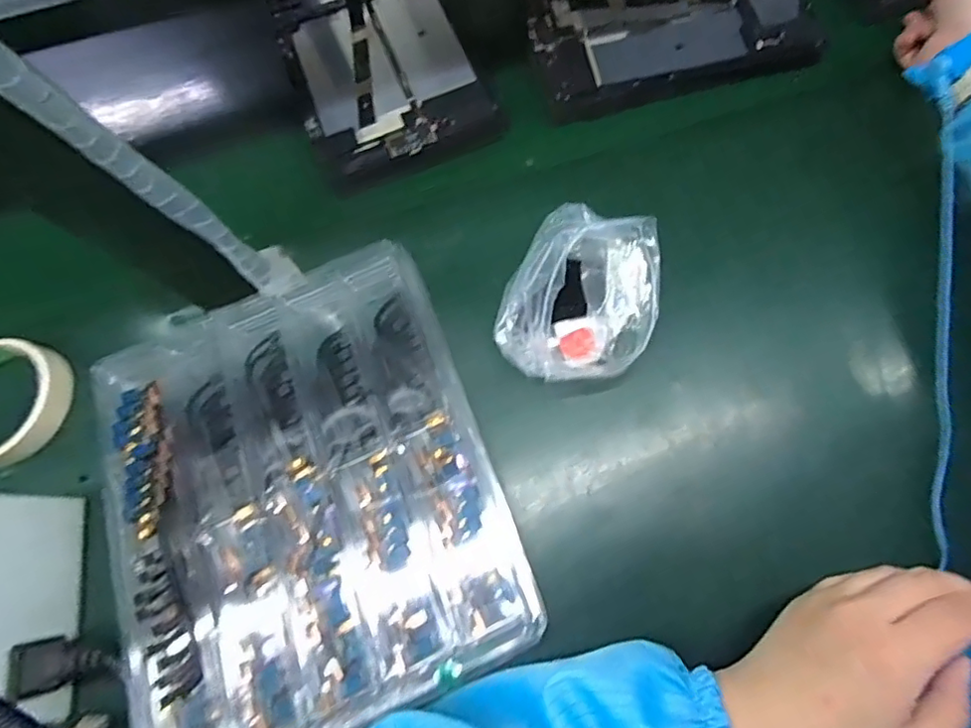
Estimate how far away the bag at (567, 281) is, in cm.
37.7
